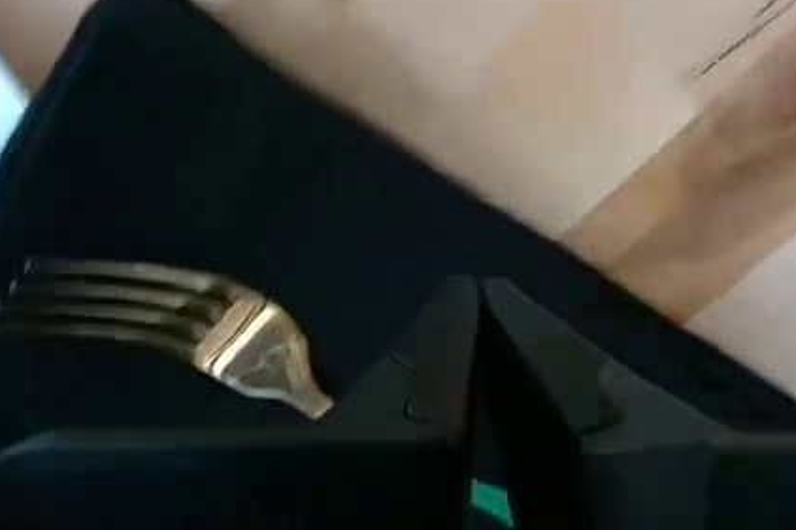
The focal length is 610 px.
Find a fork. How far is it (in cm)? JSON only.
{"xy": [163, 325], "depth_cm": 14.8}
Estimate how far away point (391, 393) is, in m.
0.064
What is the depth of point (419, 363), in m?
0.071
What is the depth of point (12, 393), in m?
0.148
